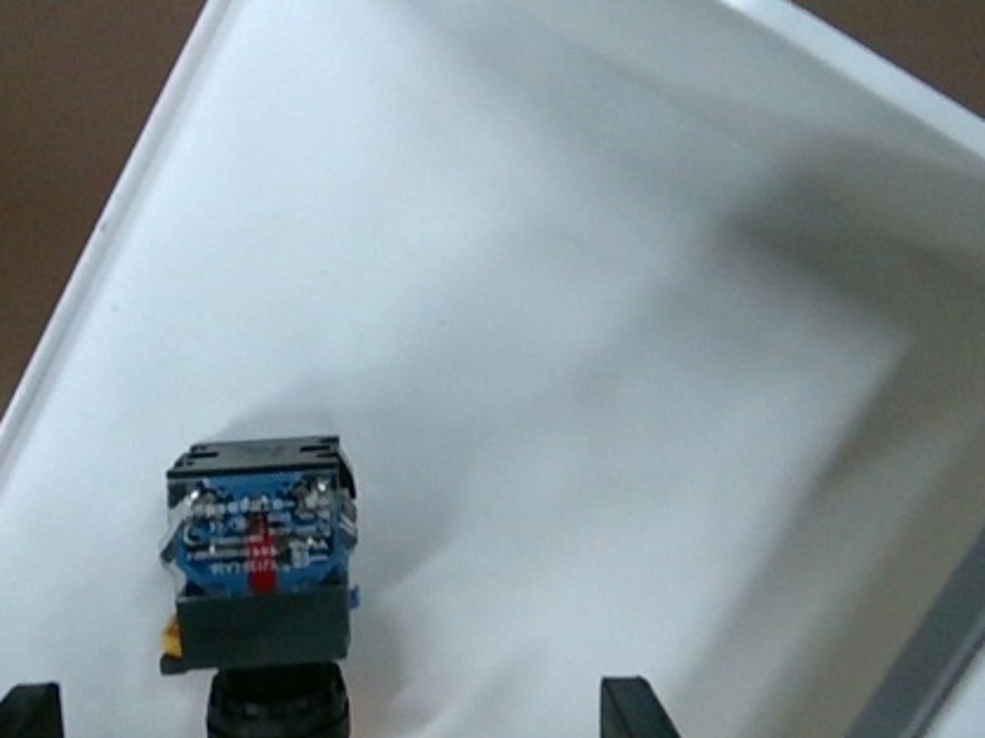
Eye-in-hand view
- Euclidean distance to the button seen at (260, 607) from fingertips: 2.1cm
